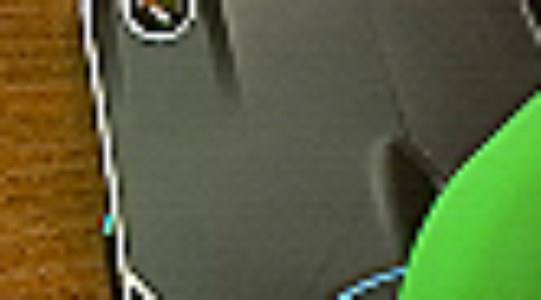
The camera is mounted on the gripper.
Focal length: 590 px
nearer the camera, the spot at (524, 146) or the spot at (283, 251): the spot at (524, 146)
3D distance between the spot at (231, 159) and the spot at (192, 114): 4.5 centimeters
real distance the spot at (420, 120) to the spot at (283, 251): 17.2 centimeters
